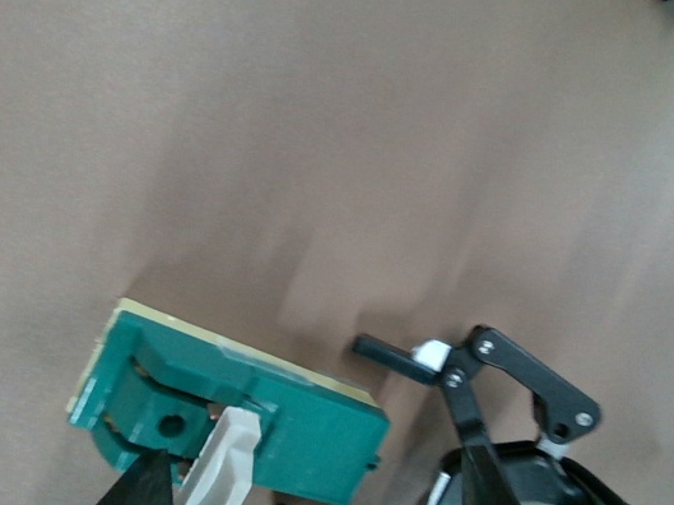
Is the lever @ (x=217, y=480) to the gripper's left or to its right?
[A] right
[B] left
[B] left

